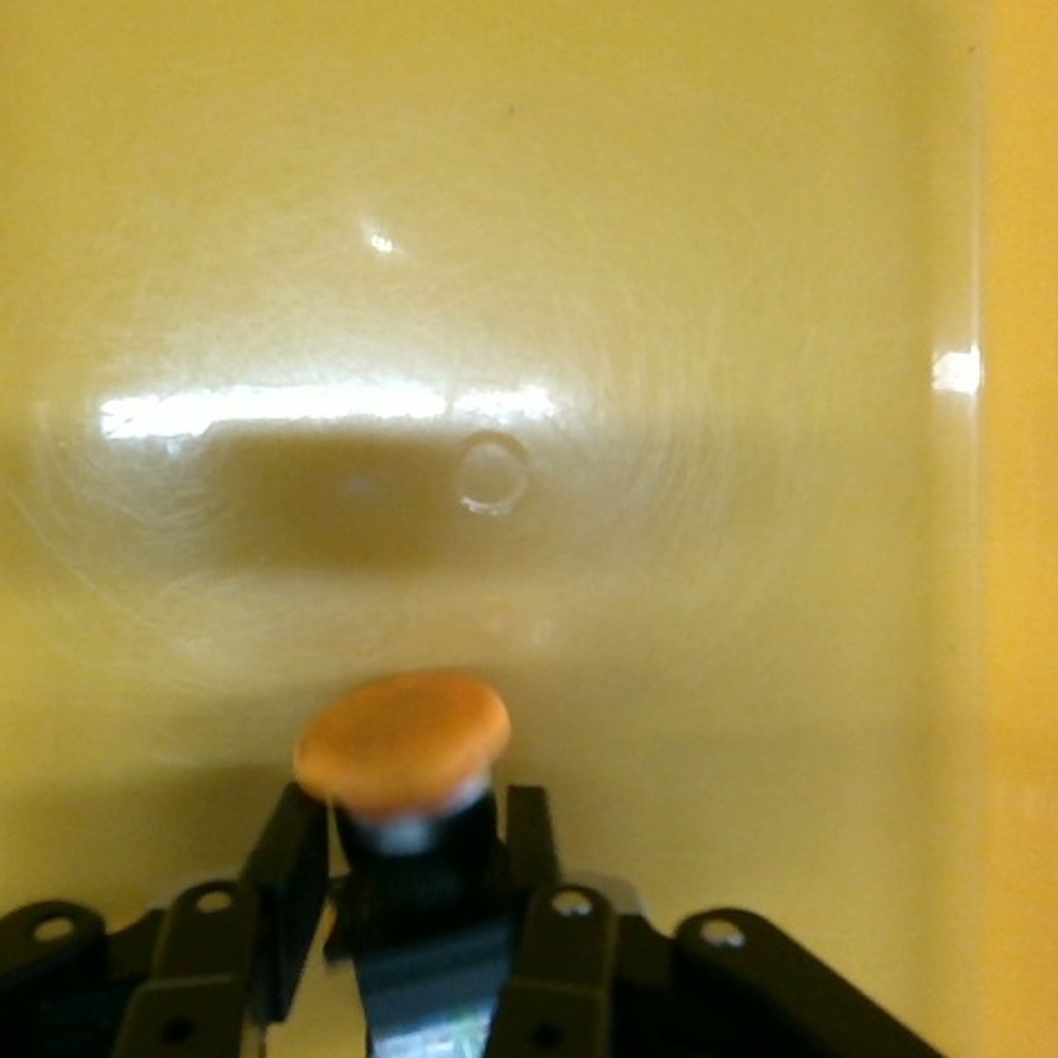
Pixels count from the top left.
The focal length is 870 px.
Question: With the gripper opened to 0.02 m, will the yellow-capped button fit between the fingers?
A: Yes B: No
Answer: B

